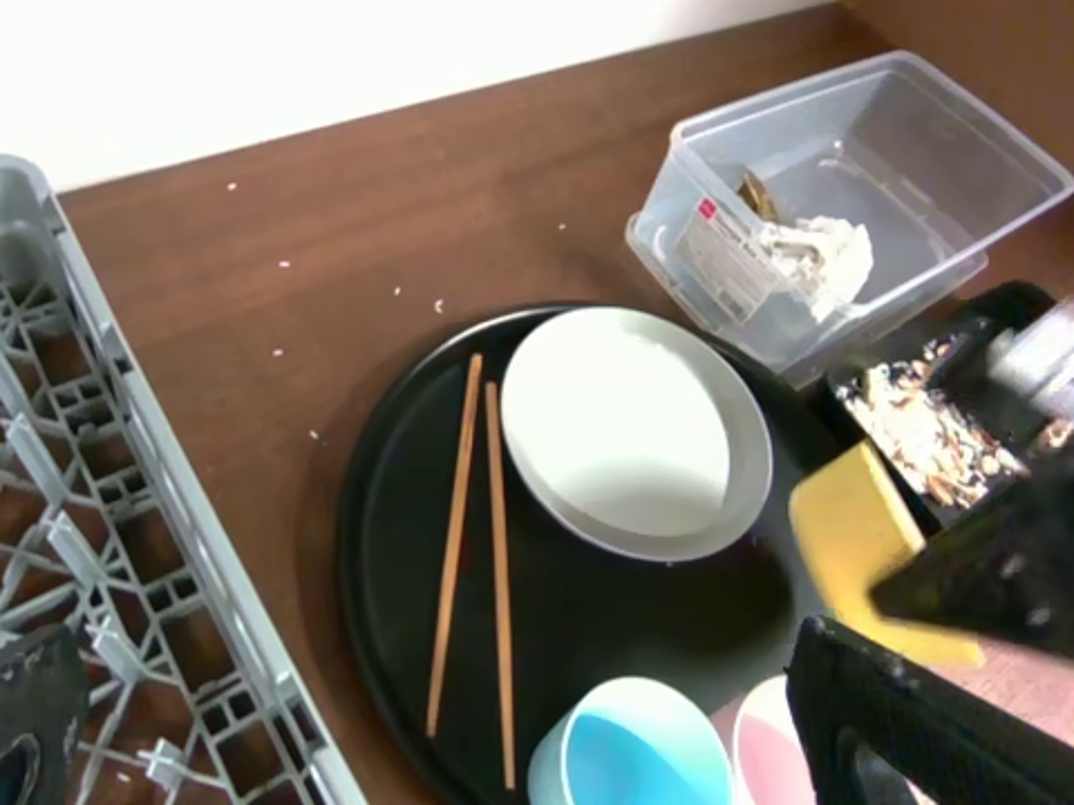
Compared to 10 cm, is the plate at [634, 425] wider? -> yes
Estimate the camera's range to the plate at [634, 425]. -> 49.8 cm or so.
